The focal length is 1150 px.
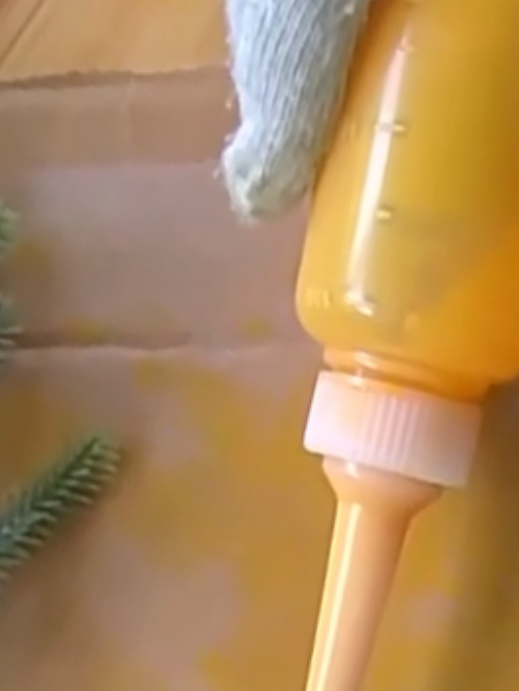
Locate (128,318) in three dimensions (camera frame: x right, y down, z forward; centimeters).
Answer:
(-2.8, -0.6, 25.0)

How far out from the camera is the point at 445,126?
185 mm

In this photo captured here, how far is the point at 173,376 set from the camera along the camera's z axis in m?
0.245

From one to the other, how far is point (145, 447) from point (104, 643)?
37 millimetres

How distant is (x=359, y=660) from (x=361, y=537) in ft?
0.065

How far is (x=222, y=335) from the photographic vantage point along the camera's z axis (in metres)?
0.245

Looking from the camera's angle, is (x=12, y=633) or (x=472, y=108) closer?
(x=472, y=108)

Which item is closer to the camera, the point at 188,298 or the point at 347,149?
the point at 347,149

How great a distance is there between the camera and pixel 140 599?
0.233m

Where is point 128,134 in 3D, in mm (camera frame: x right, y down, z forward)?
(-30, -48, 262)

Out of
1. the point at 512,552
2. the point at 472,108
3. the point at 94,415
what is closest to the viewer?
the point at 472,108

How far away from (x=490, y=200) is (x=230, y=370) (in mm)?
76

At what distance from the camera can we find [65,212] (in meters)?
0.258

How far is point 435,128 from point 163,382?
8.8 centimetres

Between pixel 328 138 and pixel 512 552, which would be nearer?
pixel 328 138

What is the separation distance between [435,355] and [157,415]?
73 millimetres

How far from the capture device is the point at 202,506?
0.776 ft

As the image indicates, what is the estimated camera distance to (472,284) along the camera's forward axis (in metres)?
0.188

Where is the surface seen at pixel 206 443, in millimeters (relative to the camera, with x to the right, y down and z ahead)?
(-10, 19, 240)

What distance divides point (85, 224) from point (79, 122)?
0.025 metres

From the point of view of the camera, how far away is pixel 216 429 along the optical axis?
24.0cm

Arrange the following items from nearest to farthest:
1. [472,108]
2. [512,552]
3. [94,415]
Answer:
1. [472,108]
2. [512,552]
3. [94,415]

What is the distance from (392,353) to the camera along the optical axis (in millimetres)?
193
